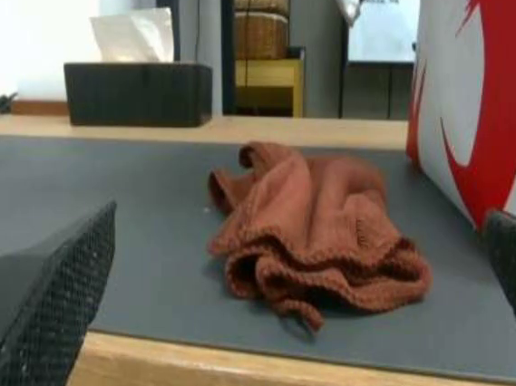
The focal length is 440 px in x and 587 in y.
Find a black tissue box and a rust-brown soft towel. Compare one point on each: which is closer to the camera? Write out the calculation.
Black tissue box: at (106, 93), depth ≈ 72.8 cm
Rust-brown soft towel: at (309, 234), depth ≈ 23.4 cm
Depths: 23.4 < 72.8
Closer: rust-brown soft towel
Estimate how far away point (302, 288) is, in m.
0.216
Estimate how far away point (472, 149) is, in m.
0.290
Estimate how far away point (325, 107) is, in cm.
274.7
